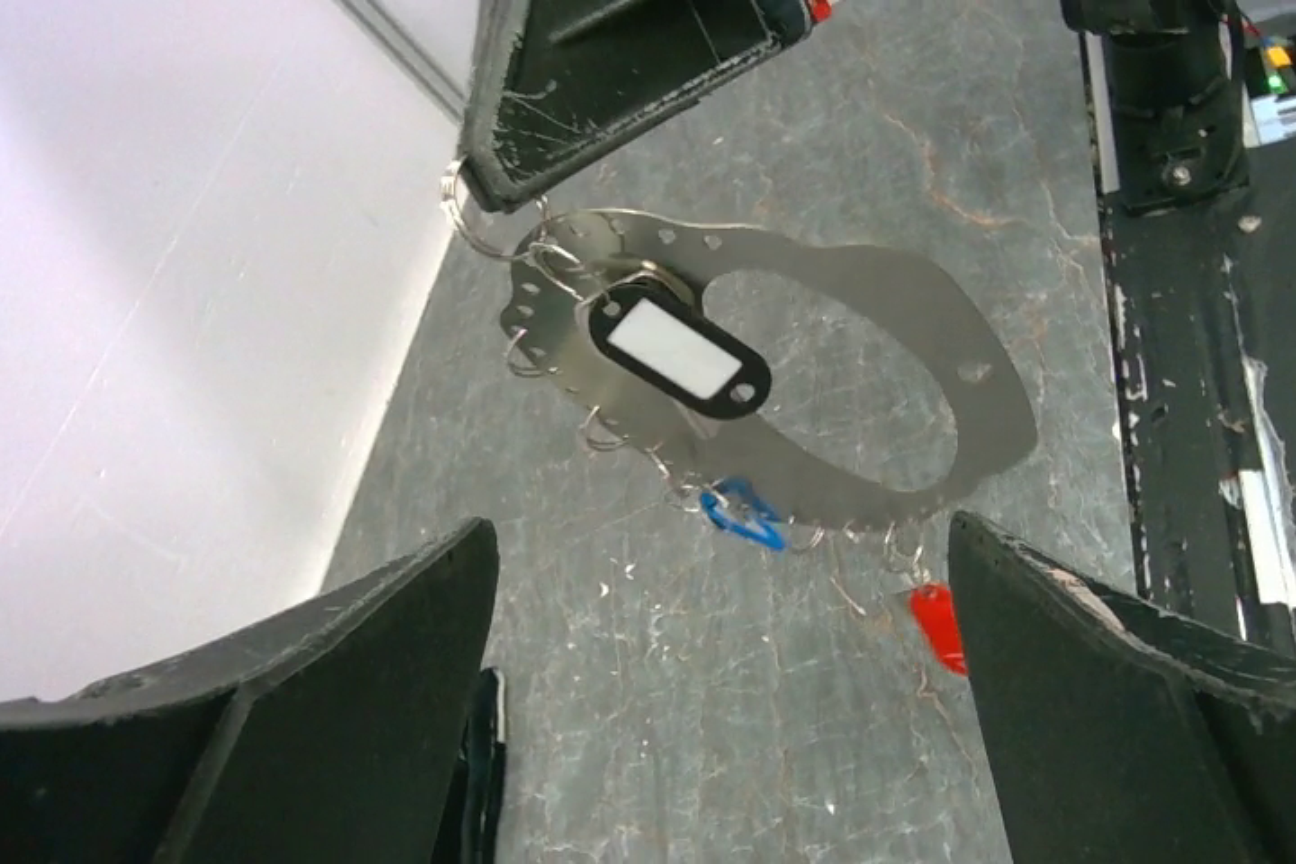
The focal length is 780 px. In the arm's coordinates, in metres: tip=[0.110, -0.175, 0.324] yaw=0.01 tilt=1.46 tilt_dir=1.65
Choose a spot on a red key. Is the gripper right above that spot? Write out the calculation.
Red key: at (933, 623)
Spot straight below the gripper: (1042, 763)
Gap right in the image: about -0.044 m
Gap up in the image: about 0.078 m
Image right, in the arm's axes = (cos(yaw), sin(yaw)) = (cos(0.01), sin(0.01)) = (1.000, 0.010)
Image up, in the arm's axes = (-sin(yaw), cos(yaw)) = (-0.010, 1.000)
Move = gap right * image right + gap up * image up = -0.044 * (1.000, 0.010) + 0.078 * (-0.010, 1.000) = (-0.045, 0.078) m
Target = tip + move = (0.110, -0.175) + (-0.045, 0.078) = (0.065, -0.097) m
Distance to move = sqrt((-0.045)^2 + 0.078^2) = 0.090 m
Lined up (within 0.02 m)? 0.090 >= 0.02, so no
